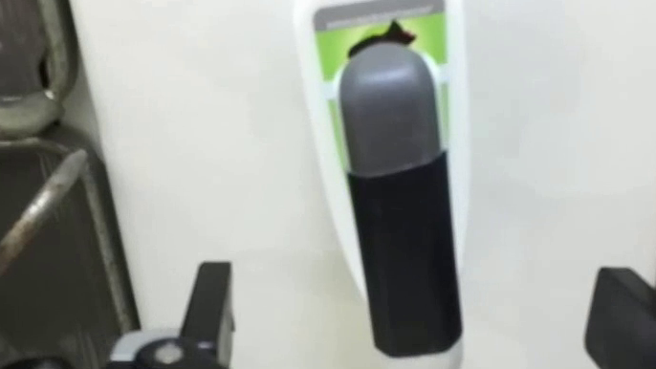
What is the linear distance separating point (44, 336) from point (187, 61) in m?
0.128

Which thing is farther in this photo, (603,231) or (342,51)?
(603,231)

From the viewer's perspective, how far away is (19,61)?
21.0 cm

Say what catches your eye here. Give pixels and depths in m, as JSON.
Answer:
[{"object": "brush", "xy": [395, 194], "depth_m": 0.144}]

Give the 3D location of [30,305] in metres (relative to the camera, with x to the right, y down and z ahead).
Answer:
(-0.109, 0.044, 0.248)

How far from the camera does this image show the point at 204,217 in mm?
217

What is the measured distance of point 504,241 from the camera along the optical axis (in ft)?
0.719

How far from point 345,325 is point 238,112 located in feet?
0.270

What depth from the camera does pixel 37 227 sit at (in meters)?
0.183

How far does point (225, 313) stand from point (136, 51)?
3.50 inches

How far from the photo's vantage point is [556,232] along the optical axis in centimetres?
21.8

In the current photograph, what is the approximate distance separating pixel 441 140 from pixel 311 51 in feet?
0.139

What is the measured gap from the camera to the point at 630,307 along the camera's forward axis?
5.87 inches

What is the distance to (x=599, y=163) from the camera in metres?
0.208

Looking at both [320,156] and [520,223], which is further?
[520,223]

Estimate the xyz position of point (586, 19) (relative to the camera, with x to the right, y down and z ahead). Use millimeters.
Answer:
(66, -42, 190)

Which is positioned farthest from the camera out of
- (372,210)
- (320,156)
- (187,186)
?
(187,186)

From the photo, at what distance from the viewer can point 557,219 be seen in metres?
0.216
